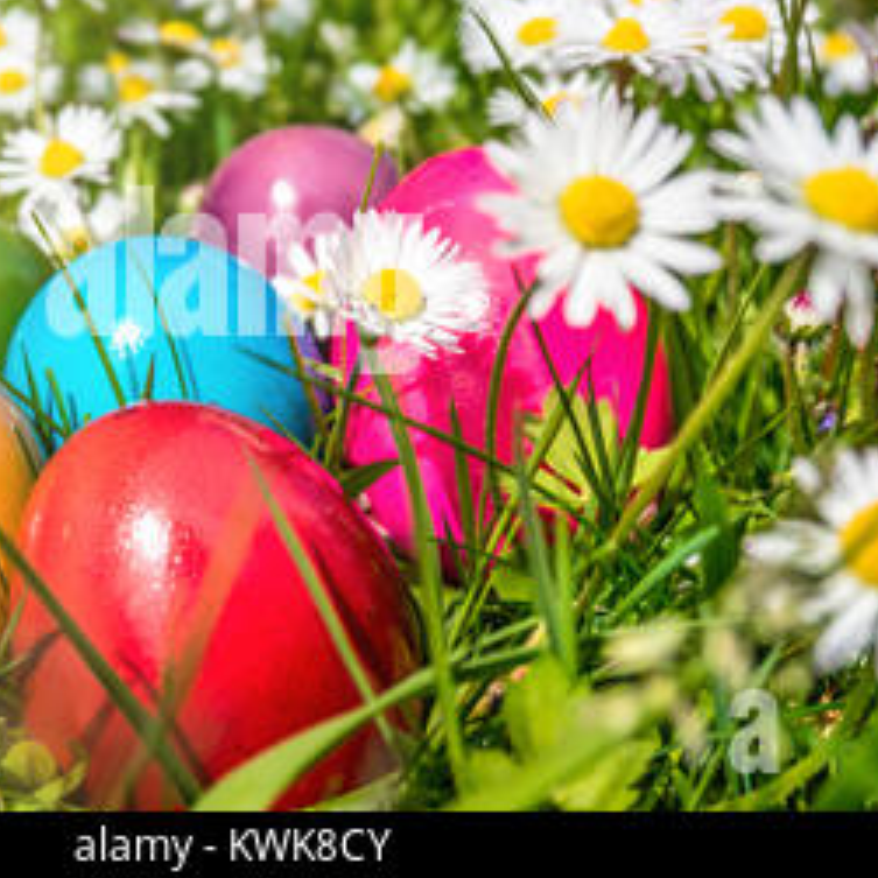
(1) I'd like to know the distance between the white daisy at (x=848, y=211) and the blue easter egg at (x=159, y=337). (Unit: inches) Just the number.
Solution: 4.4
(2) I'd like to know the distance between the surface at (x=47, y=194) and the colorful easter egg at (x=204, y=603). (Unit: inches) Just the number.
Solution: 4.7
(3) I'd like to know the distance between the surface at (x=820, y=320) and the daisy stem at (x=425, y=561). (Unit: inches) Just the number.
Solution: 2.8
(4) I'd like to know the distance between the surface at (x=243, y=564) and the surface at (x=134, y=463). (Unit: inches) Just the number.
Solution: 0.7
